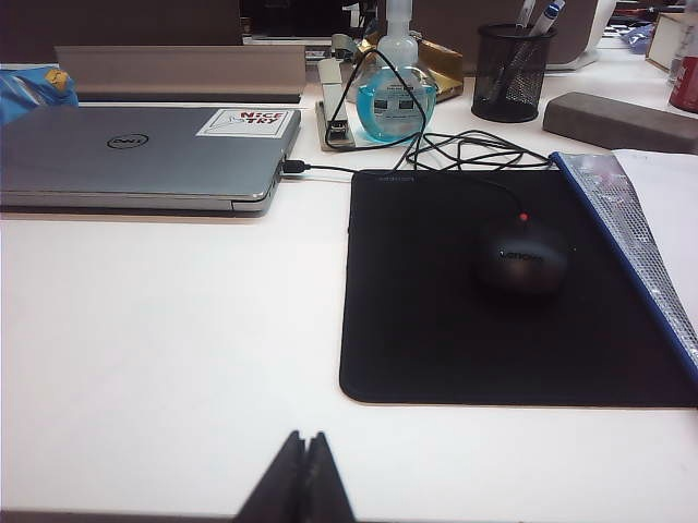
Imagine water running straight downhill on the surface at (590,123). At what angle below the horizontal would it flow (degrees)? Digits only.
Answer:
88
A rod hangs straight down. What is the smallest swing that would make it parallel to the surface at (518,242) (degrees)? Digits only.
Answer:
85
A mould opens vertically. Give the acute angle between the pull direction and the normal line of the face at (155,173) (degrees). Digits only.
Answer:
0
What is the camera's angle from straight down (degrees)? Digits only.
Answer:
55
